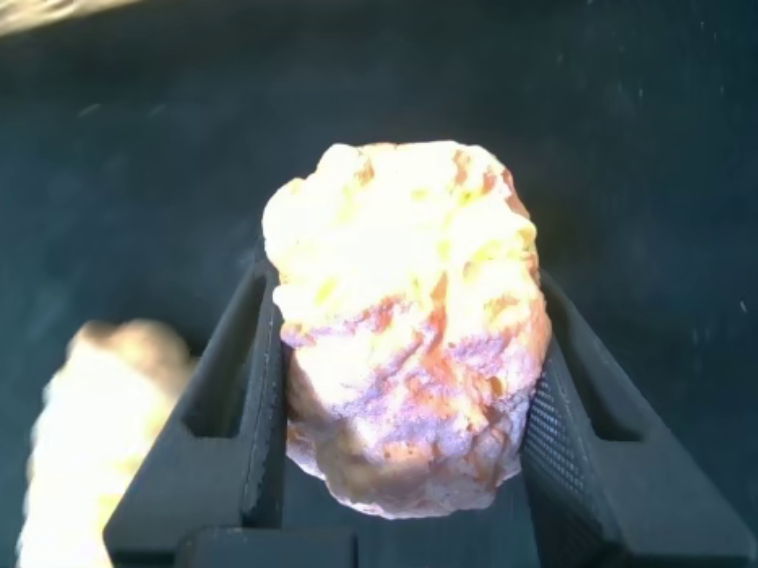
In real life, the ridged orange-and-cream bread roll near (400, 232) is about seven centimetres long.
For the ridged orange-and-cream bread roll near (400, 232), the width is four centimetres.
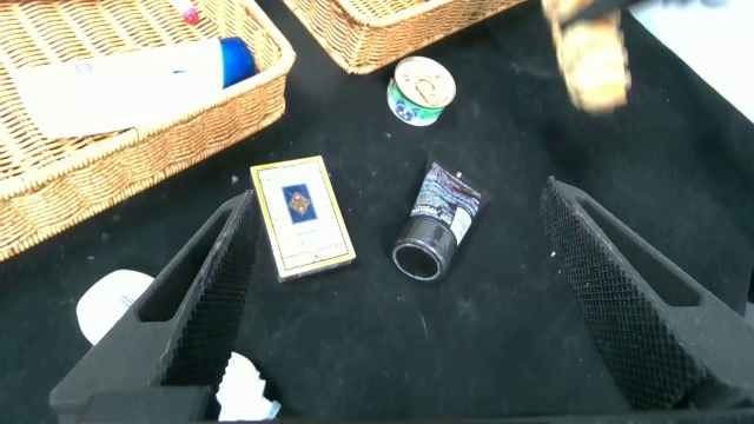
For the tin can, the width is six centimetres.
